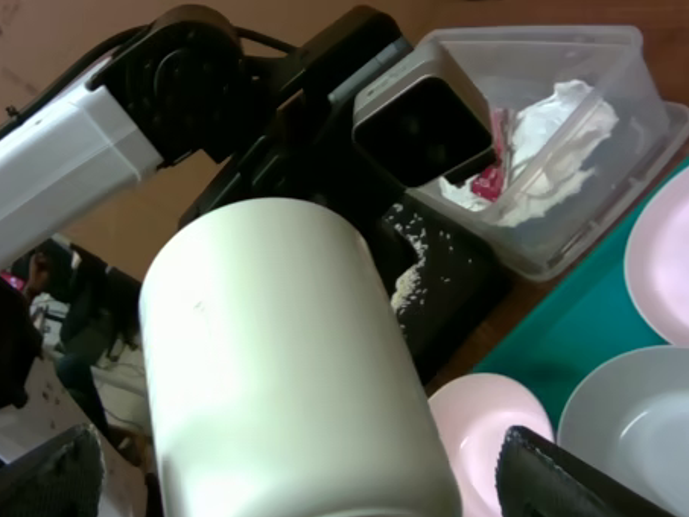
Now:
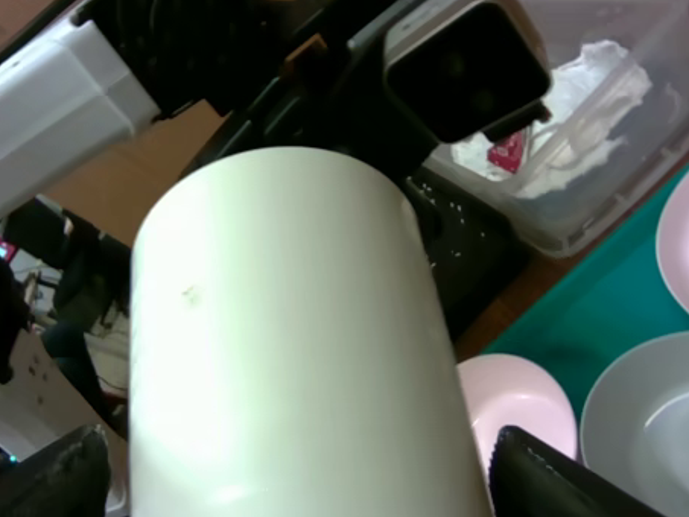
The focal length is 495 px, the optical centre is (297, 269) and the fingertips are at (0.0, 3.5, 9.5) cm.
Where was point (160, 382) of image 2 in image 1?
[173, 378]
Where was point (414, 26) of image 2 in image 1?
[376, 93]
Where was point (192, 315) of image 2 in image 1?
[201, 323]
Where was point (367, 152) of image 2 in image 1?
[340, 198]
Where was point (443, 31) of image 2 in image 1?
[399, 98]
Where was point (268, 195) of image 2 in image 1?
[256, 237]
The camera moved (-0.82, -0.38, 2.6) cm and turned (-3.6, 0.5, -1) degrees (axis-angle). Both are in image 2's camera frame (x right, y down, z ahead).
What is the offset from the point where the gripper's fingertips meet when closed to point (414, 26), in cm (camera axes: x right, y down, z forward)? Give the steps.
Same point in image 1: (376, 93)
Lens distortion: small
Corrected for the turn = (376, 93) rotated by (3.6, -0.5, 1) degrees = (377, 59)
Parallax in x = 377 - 414 = -37 px
Pixels from centre = 377 - 297 = 80 px
Depth = (focal length * move right - pixels from centre * move ahead) / parallax = (495 * (-0.82) - 80 * 2.6) / (-37) = (-405.9 - 208) / (-37) = -613.9 / (-37) = 16.6 cm
Right of the camera = (x - centre x) * depth / focal length = (414 - 297) * 16.6 / 495 = 3.9 cm
Down from the camera = (y - centre y) * depth / focal length = (26 - 269) * 16.6 / 495 = -8.1 cm
From the fingertips = (right, down, depth) - fingertips = (3.9, -8.1, 16.6) - (0.0, 3.5, 9.5) = (3.9, -11.6, 7.1) cm
Is that point where the fingertips would close? no
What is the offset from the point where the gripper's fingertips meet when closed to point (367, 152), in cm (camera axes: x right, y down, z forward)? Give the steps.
Same point in image 1: (340, 198)
Lens distortion: small
Corrected for the turn = (340, 198) rotated by (3.6, -0.5, 1) degrees = (338, 167)
Parallax in x = 338 - 367 = -29 px
Pixels from centre = 338 - 297 = 41 px
Depth = (focal length * move right - pixels from centre * move ahead) / parallax = (495 * (-0.82) - 41 * 2.6) / (-29) = (-405.9 - 106.6) / (-29) = -512.5 / (-29) = 17.7 cm
Right of the camera = (x - centre x) * depth / focal length = (367 - 297) * 17.7 / 495 = 2.5 cm
Down from the camera = (y - centre y) * depth / focal length = (152 - 269) * 17.7 / 495 = -4.2 cm
From the fingertips = (right, down, depth) - fingertips = (2.5, -4.2, 17.7) - (0.0, 3.5, 9.5) = (2.5, -7.7, 8.2) cm
Is that point where the fingertips would close? no
